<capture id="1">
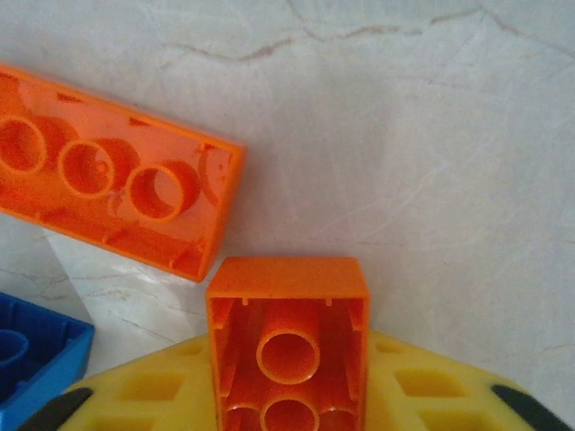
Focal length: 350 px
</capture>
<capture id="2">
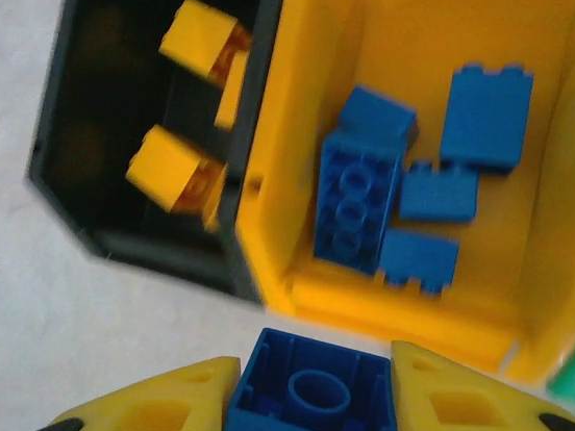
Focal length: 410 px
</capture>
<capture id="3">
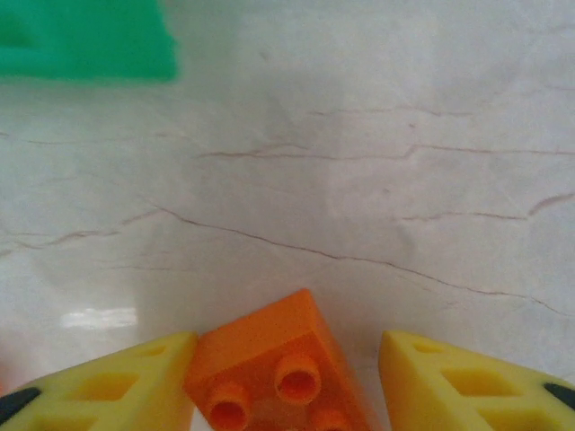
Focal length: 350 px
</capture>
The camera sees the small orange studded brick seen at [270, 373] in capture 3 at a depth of 8 cm.
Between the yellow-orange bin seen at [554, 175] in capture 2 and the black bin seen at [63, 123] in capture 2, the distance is 22 cm.
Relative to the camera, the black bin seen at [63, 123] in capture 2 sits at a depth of 21 cm.
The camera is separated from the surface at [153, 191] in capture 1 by 8 cm.
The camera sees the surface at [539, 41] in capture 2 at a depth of 19 cm.
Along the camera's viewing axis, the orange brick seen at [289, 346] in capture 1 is 8 cm out.
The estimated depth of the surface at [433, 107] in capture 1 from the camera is 8 cm.
